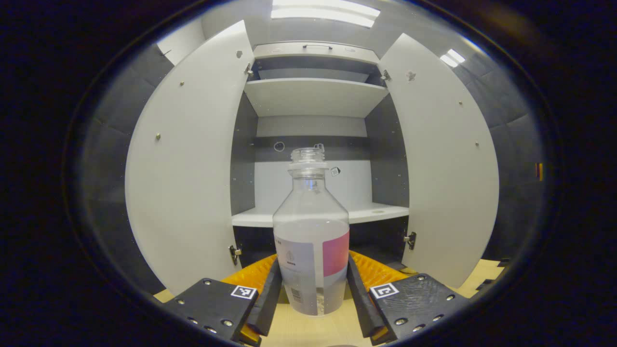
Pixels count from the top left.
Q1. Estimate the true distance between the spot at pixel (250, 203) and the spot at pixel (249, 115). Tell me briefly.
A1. approx 38.2cm

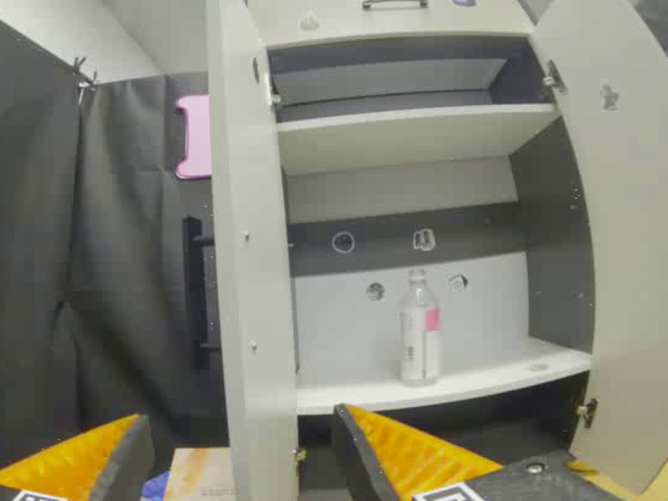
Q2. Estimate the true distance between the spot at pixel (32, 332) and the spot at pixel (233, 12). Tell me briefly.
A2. approx 94.9cm

